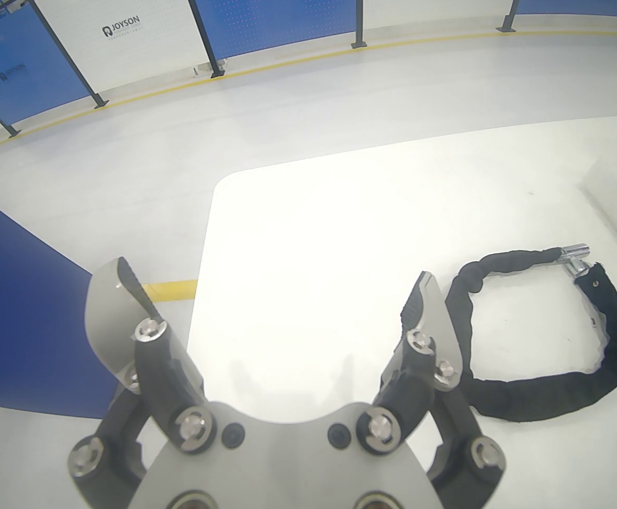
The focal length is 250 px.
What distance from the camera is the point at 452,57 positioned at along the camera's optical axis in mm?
2232

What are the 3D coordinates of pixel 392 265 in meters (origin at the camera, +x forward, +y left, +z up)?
(0.351, -0.115, -0.015)

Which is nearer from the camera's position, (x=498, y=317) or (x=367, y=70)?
(x=498, y=317)

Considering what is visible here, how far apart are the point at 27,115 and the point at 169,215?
3.249 metres

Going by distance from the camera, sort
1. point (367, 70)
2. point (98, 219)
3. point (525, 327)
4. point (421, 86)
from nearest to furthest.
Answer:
point (525, 327), point (98, 219), point (421, 86), point (367, 70)

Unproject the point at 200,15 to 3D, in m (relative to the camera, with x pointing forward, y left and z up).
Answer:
(2.258, 1.027, 2.292)

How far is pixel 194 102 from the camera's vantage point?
2.360 m

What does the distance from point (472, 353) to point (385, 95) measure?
2.180 meters

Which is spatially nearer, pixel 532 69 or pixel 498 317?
pixel 498 317

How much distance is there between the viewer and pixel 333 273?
355 mm

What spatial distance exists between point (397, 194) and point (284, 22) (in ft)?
9.755

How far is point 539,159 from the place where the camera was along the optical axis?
1.445 ft

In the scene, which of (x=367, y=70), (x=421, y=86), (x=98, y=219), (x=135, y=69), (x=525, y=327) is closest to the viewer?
(x=525, y=327)

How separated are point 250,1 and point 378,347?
3.195m

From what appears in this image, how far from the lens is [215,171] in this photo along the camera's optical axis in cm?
166.5

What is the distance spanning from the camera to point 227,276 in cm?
37.4

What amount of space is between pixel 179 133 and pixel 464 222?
7.612 feet

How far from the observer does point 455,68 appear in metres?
2.108

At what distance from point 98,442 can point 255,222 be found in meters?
0.390

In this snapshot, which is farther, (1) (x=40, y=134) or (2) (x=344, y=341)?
(1) (x=40, y=134)

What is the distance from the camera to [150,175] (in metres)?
1.743

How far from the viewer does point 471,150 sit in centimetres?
47.2

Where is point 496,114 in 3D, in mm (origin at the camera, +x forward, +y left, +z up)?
(1686, -1242, 923)
